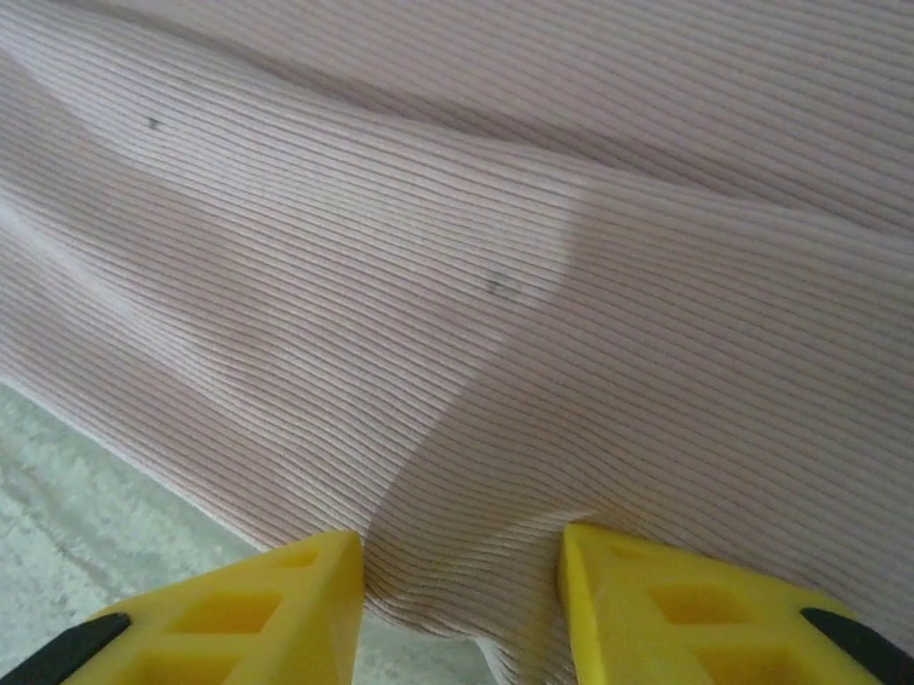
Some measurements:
planar TCP move to the cloth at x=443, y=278 - 0.4 centimetres to the left, 4.1 centimetres up
the cloth depth - 9.5 centimetres
